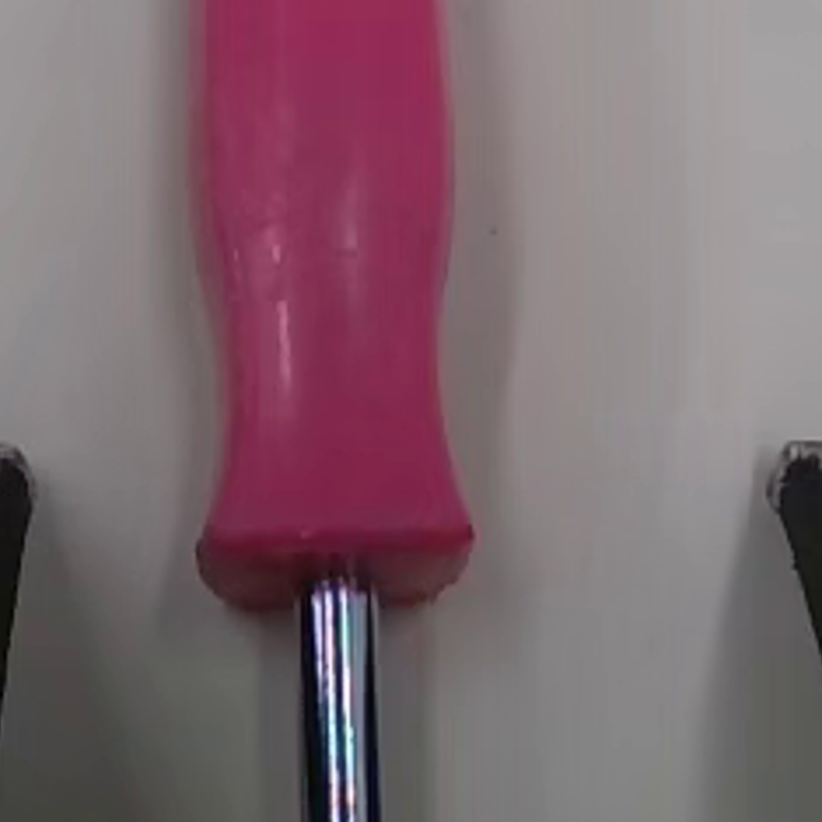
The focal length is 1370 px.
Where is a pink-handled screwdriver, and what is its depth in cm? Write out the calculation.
Location: (320, 120)
Opposite edges: (223, 398), (437, 395)
Size in the image = sqrt((437 - 223)**2 + (398 - 395)**2) = 214 px
Physical size ~ 1.4 cm
Distance from the camera = focal length * physical size / size in the image = 1370 * 1.4 / 214 = 9.0 cm
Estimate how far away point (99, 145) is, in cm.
11.1
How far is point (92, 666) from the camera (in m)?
0.094
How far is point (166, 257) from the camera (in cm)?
10.7
